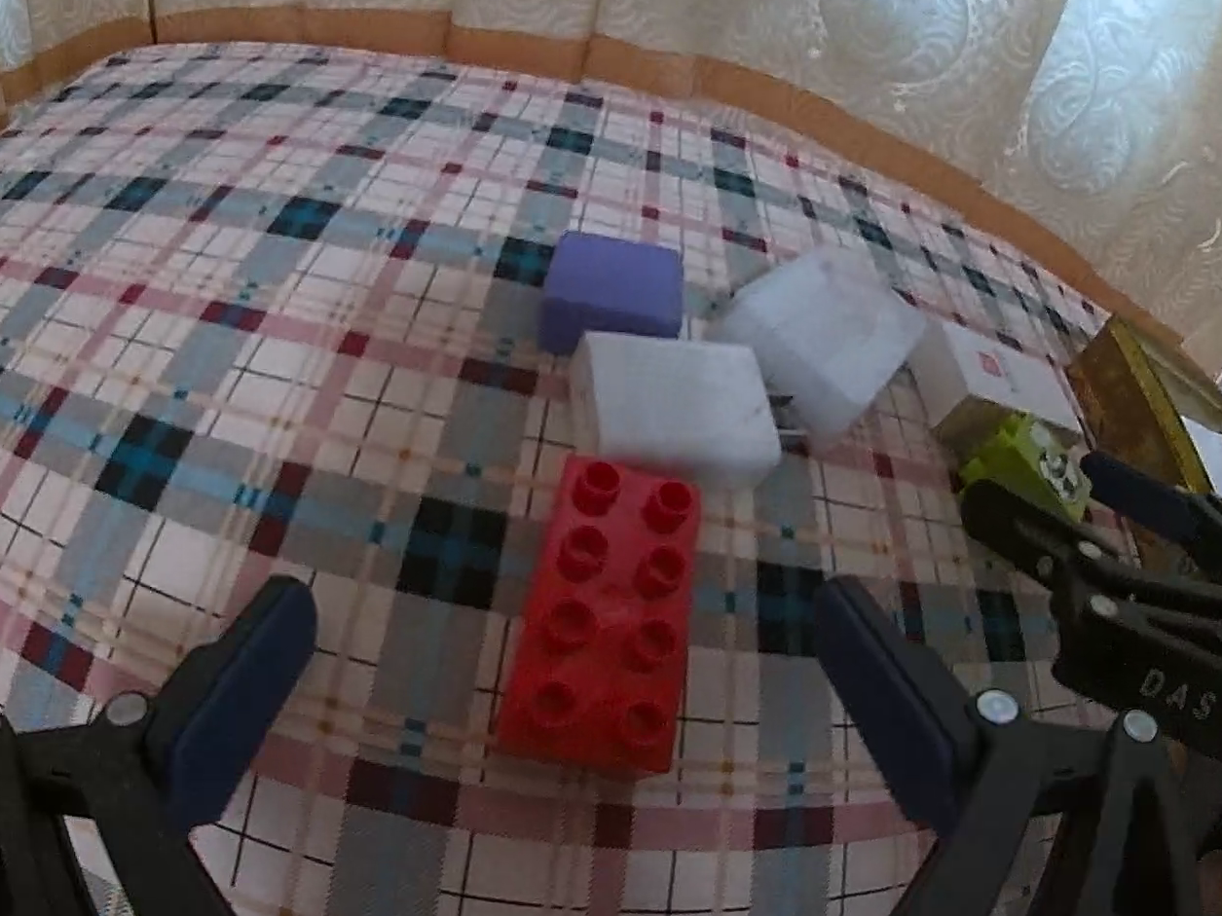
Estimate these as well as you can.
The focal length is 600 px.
Question: If the red toy brick at (597, 679) and the white block at (830, 332) were swept rightward together in the camera's view, which of the red toy brick at (597, 679) or the white block at (830, 332) would be at the back, liable to be bumped from behind?
A) the white block
B) the red toy brick
Answer: B

Question: Would sliding the white block at (830, 332) rightward in the image start closing the horizontal gap to the purple block at (603, 283)?
A) yes
B) no
Answer: B

Question: Leaving out the nearer of the purple block at (603, 283) and the red toy brick at (597, 679) to the camera, is the red toy brick at (597, 679) the one left?
A) yes
B) no
Answer: B

